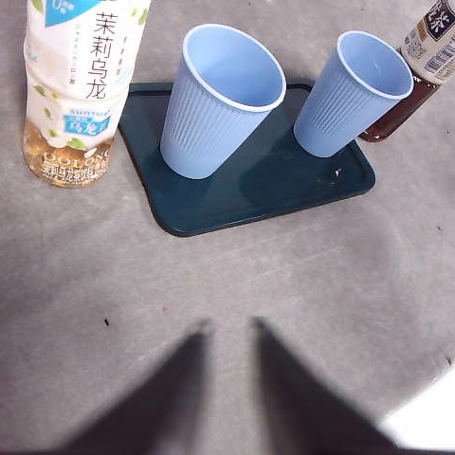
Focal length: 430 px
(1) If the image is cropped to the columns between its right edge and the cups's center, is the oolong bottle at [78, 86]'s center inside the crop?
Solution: no
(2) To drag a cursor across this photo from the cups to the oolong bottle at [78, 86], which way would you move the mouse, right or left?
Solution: left
